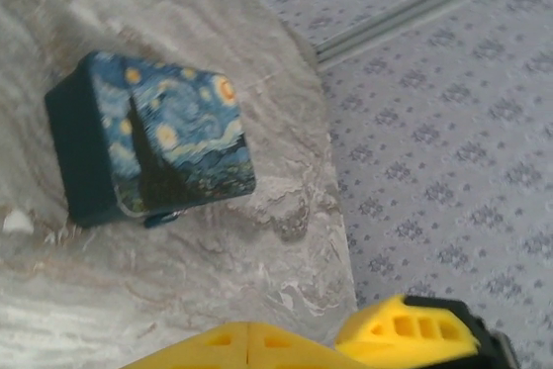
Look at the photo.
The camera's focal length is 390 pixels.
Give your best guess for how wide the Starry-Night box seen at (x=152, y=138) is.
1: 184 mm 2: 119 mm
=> 1: 184 mm
